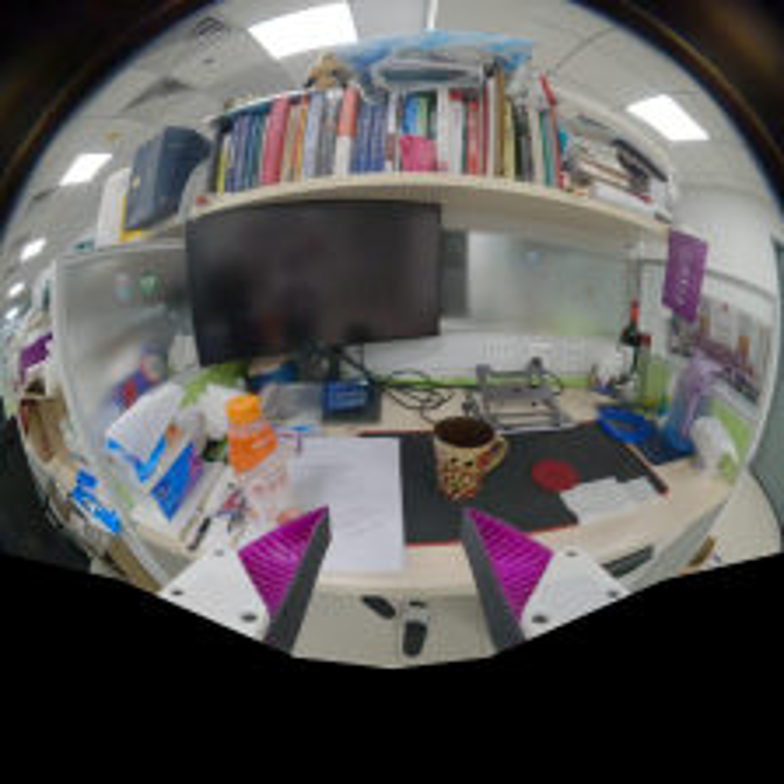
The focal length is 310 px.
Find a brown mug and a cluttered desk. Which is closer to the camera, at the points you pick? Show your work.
Brown mug: pixel (467, 453), depth ≈ 42.1 cm
Cluttered desk: pixel (425, 558), depth ≈ 37.3 cm
Depths: 37.3 < 42.1
Answer: cluttered desk
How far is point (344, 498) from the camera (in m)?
0.47
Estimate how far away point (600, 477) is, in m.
0.47
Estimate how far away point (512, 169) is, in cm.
48.3
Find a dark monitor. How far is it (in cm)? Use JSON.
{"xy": [320, 278], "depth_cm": 62.7}
